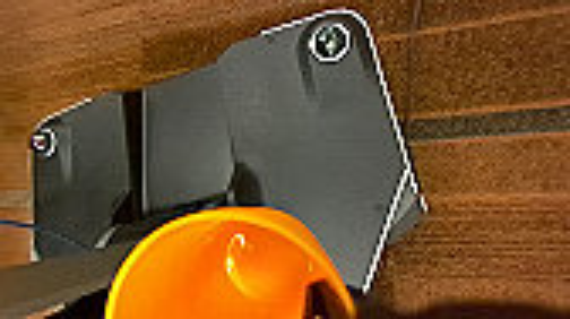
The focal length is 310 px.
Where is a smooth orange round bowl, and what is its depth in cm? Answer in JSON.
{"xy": [229, 263], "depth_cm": 15.5}
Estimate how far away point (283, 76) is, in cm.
44.7
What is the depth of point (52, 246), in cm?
54.2
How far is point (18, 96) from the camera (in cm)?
92.9
